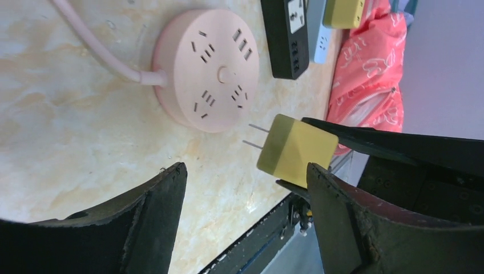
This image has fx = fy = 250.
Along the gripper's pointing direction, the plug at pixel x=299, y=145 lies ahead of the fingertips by 1.8 cm.
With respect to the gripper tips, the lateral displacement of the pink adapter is 3.5 cm to the left.
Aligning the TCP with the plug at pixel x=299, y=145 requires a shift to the right.
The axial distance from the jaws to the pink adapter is 9.0 cm.
